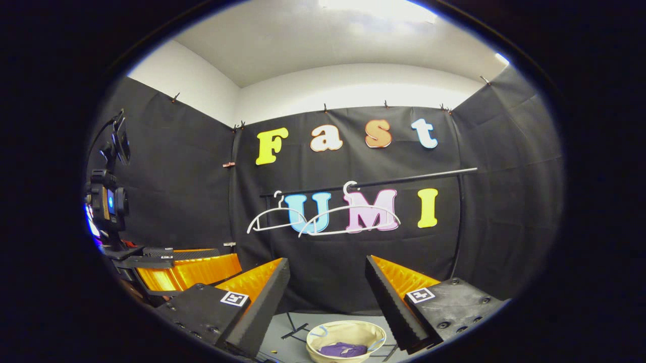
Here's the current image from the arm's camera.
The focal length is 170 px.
[request] Guess how far the spot at pixel 309,89 is from the lens. Measure in cm.
[reply] 151.3 centimeters
[request] Guess how far the spot at pixel 433,138 is from the lens. Measure in cm.
[reply] 97.1 centimeters
[request] Guess how far the spot at pixel 371,77 is from the lens. Measure in cm.
[reply] 144.0 centimeters
[request] Guess how far the spot at pixel 397,129 is from the lens. Measure in cm.
[reply] 102.5 centimeters
[request] Guess how far the spot at pixel 412,137 is from the lens. Measure in cm.
[reply] 100.0 centimeters
[request] Guess how far the spot at pixel 258,255 is from the lens. Measure in cm.
[reply] 101.0 centimeters
[request] depth of the spot at pixel 440,121
Measure in cm.
[reply] 98.7 centimeters
